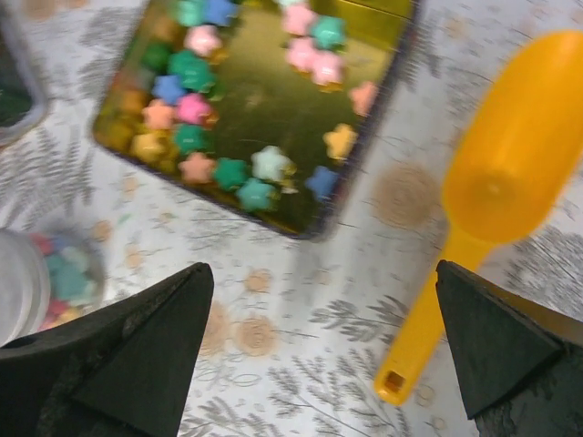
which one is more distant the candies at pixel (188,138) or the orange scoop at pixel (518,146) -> the candies
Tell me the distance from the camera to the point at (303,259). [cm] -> Estimated at 27.7 centimetres.
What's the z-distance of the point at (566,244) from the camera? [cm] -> The camera is 22.8 centimetres from the point at (566,244).
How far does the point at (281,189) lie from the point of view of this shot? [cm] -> Approximately 28.1 centimetres.
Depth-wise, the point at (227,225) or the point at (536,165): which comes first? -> It looks like the point at (536,165) is nearer.
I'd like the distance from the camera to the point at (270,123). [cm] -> I'd say 29.0 centimetres.
